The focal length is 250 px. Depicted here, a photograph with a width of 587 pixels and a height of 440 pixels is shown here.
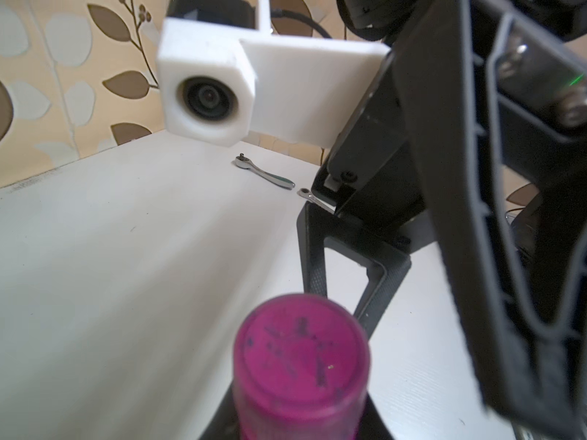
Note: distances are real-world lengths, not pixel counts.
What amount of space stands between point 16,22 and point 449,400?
0.708 metres

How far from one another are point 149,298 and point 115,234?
0.388 feet

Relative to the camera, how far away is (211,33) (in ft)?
0.297

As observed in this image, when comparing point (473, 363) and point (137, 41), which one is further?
point (137, 41)

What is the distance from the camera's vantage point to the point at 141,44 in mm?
530

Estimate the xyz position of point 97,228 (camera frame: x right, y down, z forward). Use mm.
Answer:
(-265, 11, 337)

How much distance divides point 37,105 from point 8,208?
173 millimetres

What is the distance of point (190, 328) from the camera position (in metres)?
0.255

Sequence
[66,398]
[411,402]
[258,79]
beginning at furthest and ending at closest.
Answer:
1. [411,402]
2. [66,398]
3. [258,79]

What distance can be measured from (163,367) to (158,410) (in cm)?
3.2

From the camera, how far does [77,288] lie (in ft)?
0.880

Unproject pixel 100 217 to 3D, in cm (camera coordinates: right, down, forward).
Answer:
(-27.4, -0.4, 35.4)

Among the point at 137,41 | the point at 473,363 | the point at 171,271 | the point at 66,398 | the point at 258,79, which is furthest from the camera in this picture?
the point at 137,41

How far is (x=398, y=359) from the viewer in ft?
0.862

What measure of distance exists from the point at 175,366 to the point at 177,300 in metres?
0.068

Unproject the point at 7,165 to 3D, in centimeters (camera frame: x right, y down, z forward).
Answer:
(-44.6, -8.0, 38.9)

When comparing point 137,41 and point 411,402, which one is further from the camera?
point 137,41

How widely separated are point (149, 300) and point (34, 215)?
0.224m

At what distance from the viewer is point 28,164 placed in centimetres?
41.2

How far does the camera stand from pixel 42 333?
230 mm

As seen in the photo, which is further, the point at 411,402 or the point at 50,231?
the point at 50,231

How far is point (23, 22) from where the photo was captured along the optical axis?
0.361 meters

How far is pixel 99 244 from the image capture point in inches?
12.51
